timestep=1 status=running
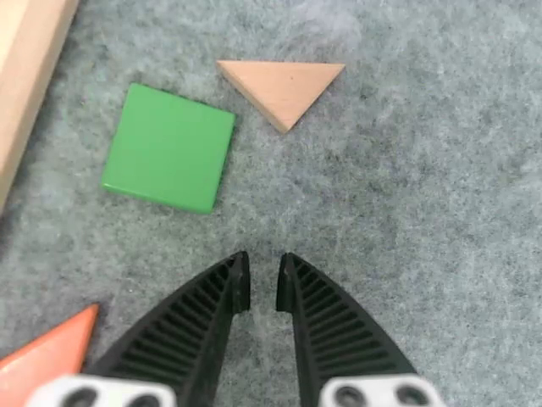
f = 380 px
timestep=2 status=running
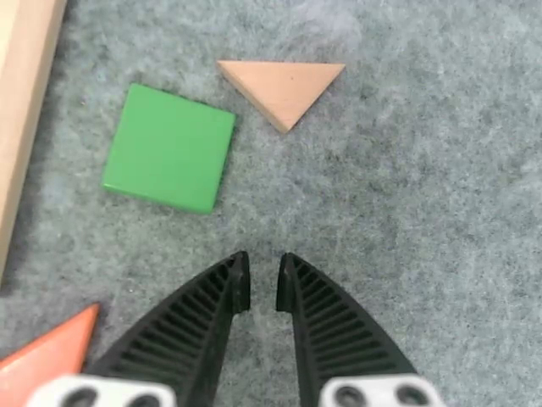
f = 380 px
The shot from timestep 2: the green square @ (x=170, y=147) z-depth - 120 mm.
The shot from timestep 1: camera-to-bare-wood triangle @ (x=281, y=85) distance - 133 mm.
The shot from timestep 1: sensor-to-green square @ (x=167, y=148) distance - 120 mm.
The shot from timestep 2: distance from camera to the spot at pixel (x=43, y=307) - 117 mm.
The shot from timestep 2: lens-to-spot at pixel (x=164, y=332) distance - 91 mm.
